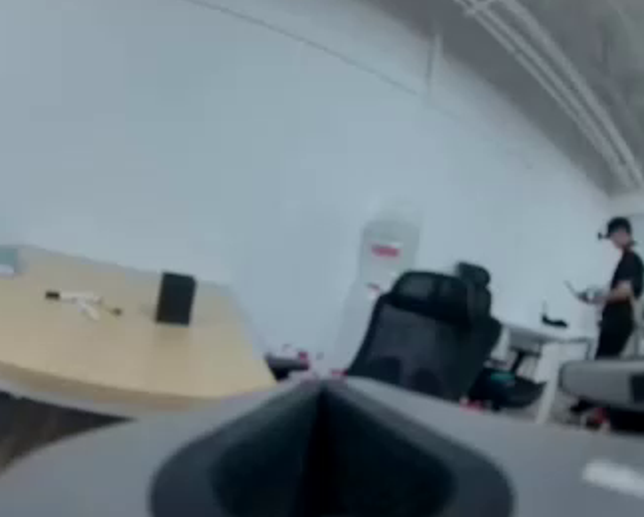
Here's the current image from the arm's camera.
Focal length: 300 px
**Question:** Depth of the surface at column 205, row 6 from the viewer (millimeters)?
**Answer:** about 1166 mm

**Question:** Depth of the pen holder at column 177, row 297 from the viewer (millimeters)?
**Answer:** about 691 mm

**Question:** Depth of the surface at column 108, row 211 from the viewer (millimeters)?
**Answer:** about 1138 mm

